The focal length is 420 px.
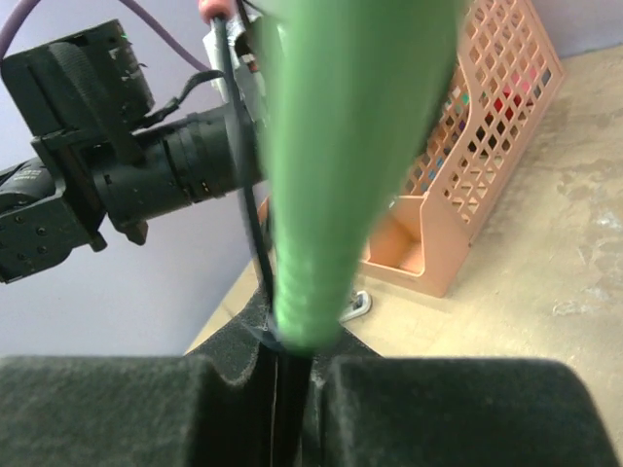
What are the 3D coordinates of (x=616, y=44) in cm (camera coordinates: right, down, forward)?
(36.2, -22.5, 52.1)

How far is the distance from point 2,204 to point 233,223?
1.905ft

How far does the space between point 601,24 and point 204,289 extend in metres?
0.71

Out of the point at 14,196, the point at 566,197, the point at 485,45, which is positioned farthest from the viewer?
the point at 485,45

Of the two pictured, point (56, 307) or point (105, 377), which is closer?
point (105, 377)

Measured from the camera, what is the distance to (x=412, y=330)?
44.2 centimetres

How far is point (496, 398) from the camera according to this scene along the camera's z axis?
0.107 ft

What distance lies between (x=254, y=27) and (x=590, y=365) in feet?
1.15

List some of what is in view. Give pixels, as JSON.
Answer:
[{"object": "green plug", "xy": [345, 165]}]

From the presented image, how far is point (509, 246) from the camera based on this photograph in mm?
426

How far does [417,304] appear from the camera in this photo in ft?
1.51

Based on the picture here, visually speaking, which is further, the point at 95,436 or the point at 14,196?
the point at 14,196

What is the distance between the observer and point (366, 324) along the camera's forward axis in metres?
0.49

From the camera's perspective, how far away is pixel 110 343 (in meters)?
0.73

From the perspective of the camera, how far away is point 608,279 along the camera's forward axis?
345 millimetres

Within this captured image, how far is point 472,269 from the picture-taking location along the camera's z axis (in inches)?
17.34

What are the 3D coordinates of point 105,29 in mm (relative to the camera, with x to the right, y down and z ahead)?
(-111, -110, 222)

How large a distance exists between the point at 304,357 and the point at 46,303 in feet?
2.42
